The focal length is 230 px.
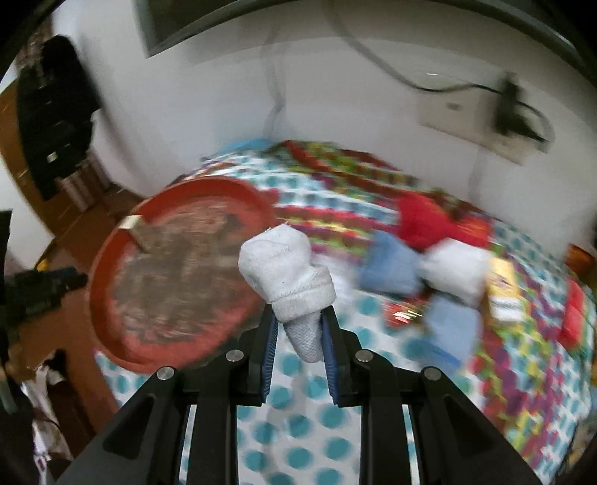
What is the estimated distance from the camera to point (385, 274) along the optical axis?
0.723ft

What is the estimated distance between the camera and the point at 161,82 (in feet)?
1.446

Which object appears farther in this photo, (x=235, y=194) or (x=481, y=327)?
(x=235, y=194)

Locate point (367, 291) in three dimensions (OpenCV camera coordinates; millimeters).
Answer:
(77, 43, 245)

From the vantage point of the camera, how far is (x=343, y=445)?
15.1cm

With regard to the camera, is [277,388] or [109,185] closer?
[277,388]

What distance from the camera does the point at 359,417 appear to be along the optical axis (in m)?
0.166

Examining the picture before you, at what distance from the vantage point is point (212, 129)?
502mm

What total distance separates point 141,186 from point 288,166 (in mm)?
1369

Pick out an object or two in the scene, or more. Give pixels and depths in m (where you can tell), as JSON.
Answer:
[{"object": "yellow packet", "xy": [504, 284]}, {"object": "box", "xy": [140, 231], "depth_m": 0.296}, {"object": "tray", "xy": [112, 261], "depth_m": 0.312}, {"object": "blue roll", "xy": [388, 265], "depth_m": 0.219}, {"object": "white roll", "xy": [459, 269], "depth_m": 0.165}, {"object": "dotted cloth", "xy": [299, 422], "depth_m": 0.170}]

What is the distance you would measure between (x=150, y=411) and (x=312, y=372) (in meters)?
0.175

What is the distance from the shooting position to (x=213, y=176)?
359 mm

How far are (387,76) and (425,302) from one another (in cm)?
29.8

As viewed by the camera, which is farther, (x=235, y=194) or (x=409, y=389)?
(x=235, y=194)

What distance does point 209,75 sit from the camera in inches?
14.55

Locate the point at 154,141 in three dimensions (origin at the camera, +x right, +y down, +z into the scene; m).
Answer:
(-0.577, -0.449, 0.710)

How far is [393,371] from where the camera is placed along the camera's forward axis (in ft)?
0.223

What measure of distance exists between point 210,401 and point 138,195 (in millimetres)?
1947
